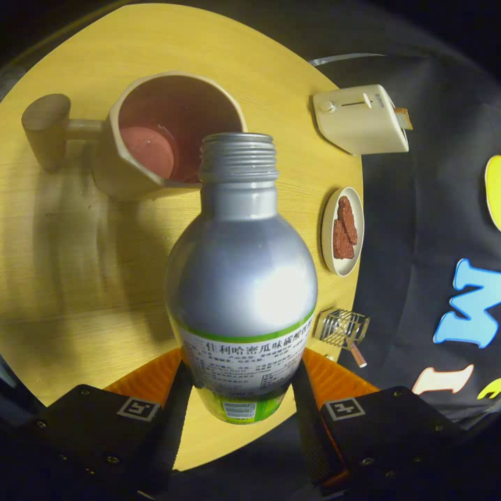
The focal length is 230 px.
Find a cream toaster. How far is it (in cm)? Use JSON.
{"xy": [362, 118], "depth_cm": 29.1}
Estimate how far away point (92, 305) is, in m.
0.21
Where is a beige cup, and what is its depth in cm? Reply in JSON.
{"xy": [167, 136], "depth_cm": 20.7}
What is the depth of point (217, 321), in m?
0.07
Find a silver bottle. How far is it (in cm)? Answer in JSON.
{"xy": [240, 278], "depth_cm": 7.3}
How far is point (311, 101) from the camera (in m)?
0.36
